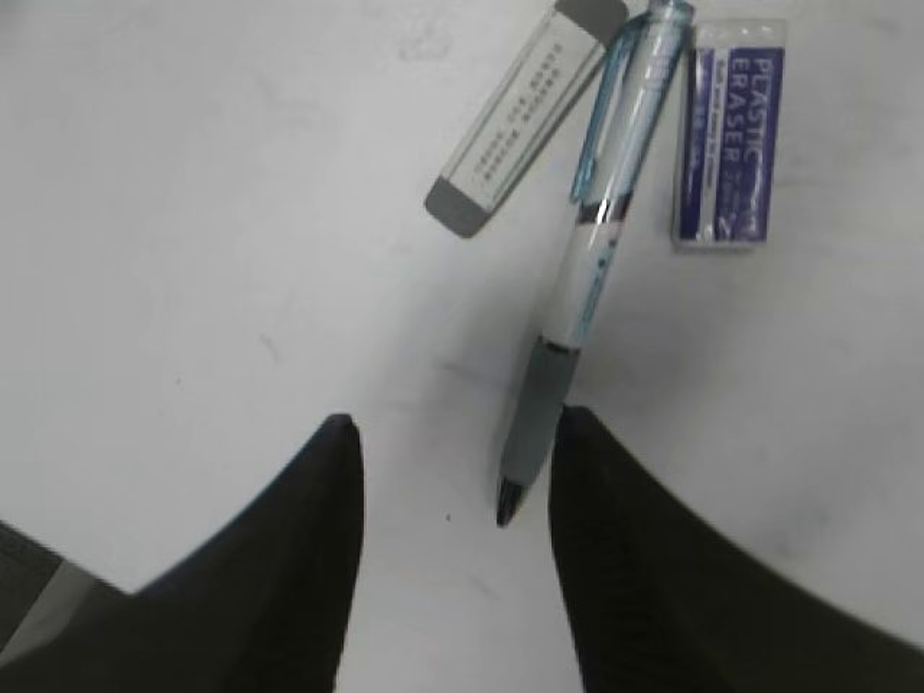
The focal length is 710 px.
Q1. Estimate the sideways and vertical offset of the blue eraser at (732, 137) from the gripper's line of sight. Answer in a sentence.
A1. The gripper is lined up with the blue eraser at (732, 137) once it moves 2.5 inches to the right and 1.7 inches up.

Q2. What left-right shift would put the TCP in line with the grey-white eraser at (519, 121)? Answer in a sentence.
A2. Centering the tool tip on the grey-white eraser at (519, 121) calls for a sideways translation of 0.6 inches to the right.

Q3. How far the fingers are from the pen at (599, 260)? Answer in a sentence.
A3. The gap between the jaw tips and the pen at (599, 260) is about 3.0 inches.

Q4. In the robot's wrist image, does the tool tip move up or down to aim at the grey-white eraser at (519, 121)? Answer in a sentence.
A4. To face the grey-white eraser at (519, 121) head-on, the arm should shift in its camera frame up.

